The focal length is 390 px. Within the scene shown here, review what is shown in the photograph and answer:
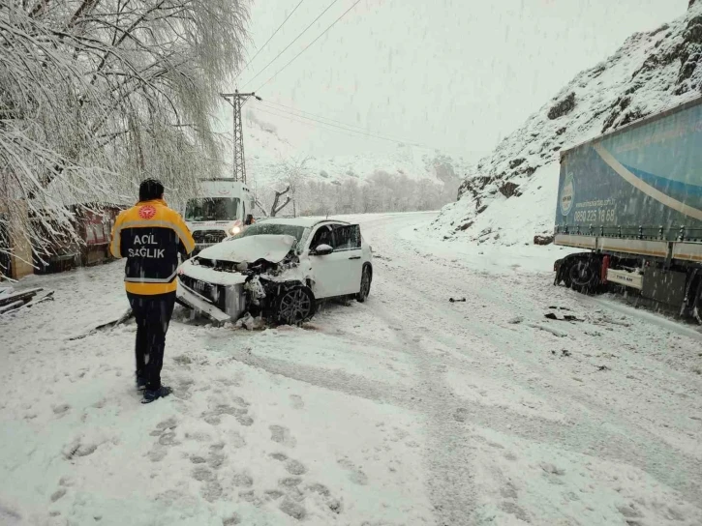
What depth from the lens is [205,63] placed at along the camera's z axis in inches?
389

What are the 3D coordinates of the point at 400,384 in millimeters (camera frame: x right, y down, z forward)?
(540, 1333, 4301)

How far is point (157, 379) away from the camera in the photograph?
356 centimetres

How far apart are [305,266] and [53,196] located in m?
3.41

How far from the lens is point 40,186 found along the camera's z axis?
4.15m

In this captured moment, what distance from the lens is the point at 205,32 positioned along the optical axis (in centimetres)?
934

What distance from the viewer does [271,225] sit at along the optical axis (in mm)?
7412

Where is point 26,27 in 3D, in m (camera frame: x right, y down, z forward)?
(-3.63, -2.64, 4.39)

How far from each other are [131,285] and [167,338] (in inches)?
72.0

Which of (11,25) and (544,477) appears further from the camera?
(11,25)

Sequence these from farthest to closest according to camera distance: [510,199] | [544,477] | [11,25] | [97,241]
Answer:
[510,199]
[97,241]
[11,25]
[544,477]

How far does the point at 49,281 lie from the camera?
9.96m

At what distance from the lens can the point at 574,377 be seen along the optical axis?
4.68 m

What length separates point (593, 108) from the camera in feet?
83.8

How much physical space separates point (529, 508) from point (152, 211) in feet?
12.1

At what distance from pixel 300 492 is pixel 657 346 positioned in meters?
5.90

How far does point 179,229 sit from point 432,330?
4.25 metres

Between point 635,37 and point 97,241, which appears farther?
point 635,37

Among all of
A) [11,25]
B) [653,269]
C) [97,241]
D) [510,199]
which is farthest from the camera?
[510,199]

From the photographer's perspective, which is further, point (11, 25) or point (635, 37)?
point (635, 37)

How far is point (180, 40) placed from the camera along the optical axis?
30.7ft

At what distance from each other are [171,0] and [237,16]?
5.51 feet

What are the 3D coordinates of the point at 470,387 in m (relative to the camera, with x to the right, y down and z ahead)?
(1.31, 1.37, 4.31)
